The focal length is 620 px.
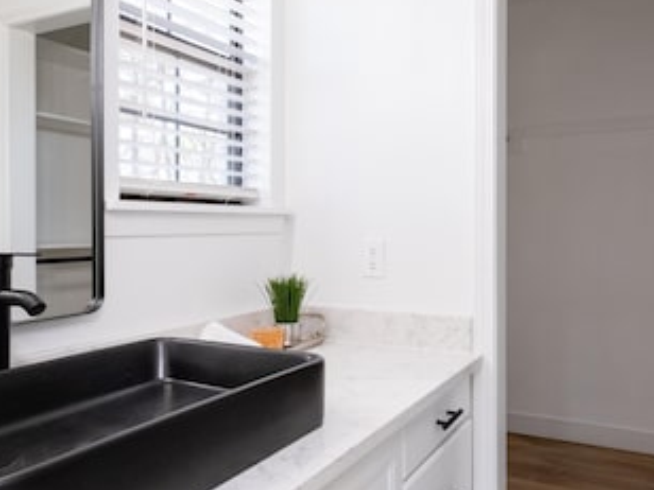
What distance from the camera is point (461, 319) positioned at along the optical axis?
1.73 m

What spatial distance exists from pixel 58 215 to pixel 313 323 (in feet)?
2.72

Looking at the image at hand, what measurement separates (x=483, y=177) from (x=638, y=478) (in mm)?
1962

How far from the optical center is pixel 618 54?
10.2ft

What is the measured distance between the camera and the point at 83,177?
136 cm

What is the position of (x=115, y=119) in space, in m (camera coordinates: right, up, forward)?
(-0.49, 0.29, 1.47)

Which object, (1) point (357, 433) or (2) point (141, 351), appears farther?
(2) point (141, 351)

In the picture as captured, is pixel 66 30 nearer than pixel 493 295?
Yes

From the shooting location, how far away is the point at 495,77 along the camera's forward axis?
65.8 inches

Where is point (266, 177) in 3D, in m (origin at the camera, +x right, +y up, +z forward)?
(-0.19, 0.22, 1.97)

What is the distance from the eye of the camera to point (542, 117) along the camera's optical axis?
3334mm

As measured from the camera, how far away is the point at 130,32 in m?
1.51

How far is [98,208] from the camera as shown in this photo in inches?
54.7

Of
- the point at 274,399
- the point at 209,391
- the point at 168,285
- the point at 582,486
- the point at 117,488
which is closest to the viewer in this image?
the point at 117,488

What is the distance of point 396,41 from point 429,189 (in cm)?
46

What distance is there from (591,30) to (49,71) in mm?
2821

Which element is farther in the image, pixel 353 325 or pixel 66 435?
pixel 353 325

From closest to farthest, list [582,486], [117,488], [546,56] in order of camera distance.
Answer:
1. [117,488]
2. [582,486]
3. [546,56]

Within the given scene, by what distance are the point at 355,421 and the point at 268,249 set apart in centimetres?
88

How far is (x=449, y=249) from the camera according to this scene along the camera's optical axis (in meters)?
1.76

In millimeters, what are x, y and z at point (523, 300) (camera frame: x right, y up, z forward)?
(1101, -304, 3426)

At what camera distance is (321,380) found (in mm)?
1086

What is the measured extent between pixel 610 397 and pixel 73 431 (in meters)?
2.88
